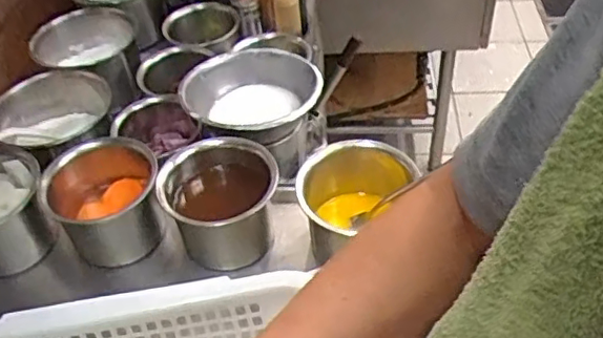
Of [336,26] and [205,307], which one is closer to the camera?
[205,307]

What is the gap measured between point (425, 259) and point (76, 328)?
0.872ft

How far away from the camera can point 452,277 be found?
1.198 ft

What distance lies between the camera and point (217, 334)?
493 millimetres

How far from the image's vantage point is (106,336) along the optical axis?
1.557 ft

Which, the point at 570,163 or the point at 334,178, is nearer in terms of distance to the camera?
the point at 570,163

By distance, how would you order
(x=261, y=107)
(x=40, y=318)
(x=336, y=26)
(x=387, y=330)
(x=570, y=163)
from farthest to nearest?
(x=336, y=26)
(x=261, y=107)
(x=40, y=318)
(x=387, y=330)
(x=570, y=163)

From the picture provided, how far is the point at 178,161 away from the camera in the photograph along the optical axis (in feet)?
2.030

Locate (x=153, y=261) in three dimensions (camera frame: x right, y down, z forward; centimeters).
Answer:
(-15.2, 9.6, 65.1)

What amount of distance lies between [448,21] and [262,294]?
1088 mm

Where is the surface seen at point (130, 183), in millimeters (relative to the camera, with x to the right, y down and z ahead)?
(-179, 15, 662)

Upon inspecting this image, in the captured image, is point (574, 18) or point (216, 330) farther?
point (216, 330)

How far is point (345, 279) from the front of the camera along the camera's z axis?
364 millimetres

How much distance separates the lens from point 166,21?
0.905 m

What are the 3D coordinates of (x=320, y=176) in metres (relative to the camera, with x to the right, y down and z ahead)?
(0.019, 0.008, 0.616)

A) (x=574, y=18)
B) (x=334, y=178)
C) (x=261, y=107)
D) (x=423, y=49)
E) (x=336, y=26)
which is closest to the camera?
(x=574, y=18)

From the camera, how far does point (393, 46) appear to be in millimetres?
1396

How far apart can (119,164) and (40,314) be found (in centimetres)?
21.6

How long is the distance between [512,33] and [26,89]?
167.3 cm

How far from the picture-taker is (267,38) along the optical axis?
0.868 meters

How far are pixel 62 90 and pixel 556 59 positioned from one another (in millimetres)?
677

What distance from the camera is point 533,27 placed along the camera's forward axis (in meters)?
2.203

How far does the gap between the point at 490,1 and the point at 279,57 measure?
0.788 m
